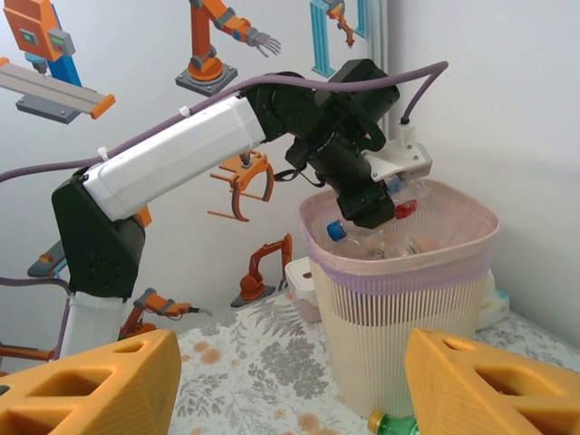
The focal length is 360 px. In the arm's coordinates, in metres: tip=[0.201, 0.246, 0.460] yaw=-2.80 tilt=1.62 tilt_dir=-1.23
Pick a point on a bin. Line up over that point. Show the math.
Bin: at (373, 301)
Spot straight below the gripper: below the picture
Error right in the picture ≈ 0.075 m
Error up in the picture ≈ 0.278 m
Picture right, in the arm's axes = (cos(yaw), sin(yaw)) = (cos(-2.80), sin(-2.80)) = (-0.942, -0.335)
Picture up, in the arm's axes = (-sin(yaw), cos(yaw)) = (0.335, -0.942)
Move = error right * picture right + error up * picture up = 0.075 * (-0.942, -0.335) + 0.278 * (0.335, -0.942) = (0.022, -0.287) m
Goal = tip + move = (0.201, 0.246) + (0.022, -0.287) = (0.223, -0.041) m
Length of the move = sqrt(0.022^2 + (-0.287)^2) = 0.288 m
Lined up to begin with (within 0.02 m)? 0.288 >= 0.02, so no
